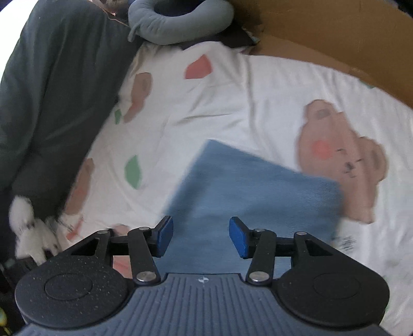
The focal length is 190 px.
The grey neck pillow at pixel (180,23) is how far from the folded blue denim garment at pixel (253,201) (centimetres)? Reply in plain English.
roughly 45.6 centimeters
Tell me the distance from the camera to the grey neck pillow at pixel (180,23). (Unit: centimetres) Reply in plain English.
Somewhere near 37.3 centimeters.
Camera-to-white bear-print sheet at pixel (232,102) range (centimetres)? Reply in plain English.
Somewhere near 38.1 centimeters.
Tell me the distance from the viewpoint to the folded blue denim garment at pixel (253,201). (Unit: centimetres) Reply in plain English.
Depth: 25.2 centimeters.
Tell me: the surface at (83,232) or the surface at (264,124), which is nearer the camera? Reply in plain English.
I'd say the surface at (264,124).
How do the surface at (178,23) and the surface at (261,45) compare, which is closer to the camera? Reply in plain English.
The surface at (178,23) is the nearer one.
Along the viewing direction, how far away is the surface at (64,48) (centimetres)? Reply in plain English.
Estimated at 32.9 centimeters.
